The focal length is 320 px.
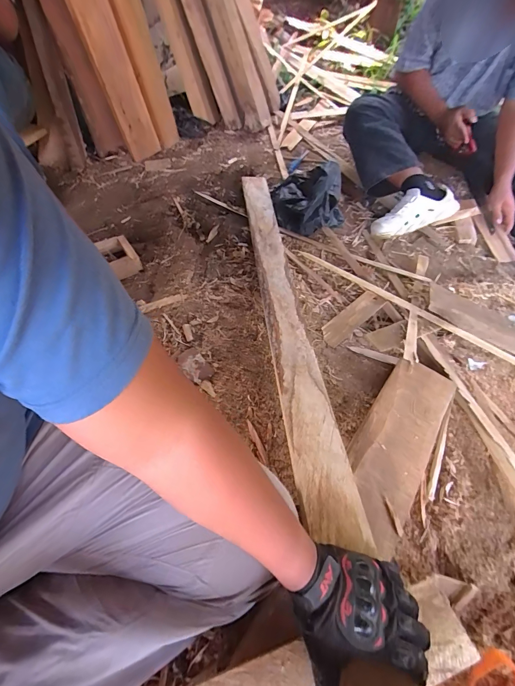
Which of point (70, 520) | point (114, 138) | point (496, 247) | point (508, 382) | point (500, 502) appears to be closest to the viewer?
point (70, 520)

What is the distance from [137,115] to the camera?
1.230 metres

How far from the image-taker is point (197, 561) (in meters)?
0.363

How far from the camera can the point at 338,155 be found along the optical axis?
133.0 centimetres

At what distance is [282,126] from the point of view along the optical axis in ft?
5.019

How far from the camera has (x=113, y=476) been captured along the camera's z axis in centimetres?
37.3

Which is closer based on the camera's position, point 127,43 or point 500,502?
point 500,502

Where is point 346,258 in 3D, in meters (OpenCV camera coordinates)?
(0.257, -0.246, 0.939)

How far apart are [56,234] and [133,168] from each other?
125.3cm

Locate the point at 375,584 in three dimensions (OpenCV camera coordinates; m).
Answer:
(0.137, 0.281, 0.375)

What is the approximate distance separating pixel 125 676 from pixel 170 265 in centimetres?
81.8

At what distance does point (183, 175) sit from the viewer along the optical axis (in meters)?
1.225

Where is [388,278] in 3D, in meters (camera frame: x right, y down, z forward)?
(0.363, -0.179, 0.897)

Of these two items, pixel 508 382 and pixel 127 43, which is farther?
pixel 127 43

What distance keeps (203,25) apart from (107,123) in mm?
651

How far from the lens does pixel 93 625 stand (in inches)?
14.23

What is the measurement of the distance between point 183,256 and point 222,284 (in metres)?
0.174

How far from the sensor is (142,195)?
44.87 inches

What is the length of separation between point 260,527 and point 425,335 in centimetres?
61.8

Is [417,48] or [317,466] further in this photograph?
[417,48]

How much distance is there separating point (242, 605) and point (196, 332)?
0.529 meters

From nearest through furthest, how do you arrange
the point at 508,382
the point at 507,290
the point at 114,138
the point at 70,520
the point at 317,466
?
the point at 70,520, the point at 317,466, the point at 508,382, the point at 507,290, the point at 114,138

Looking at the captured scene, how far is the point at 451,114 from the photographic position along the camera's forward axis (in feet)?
3.521
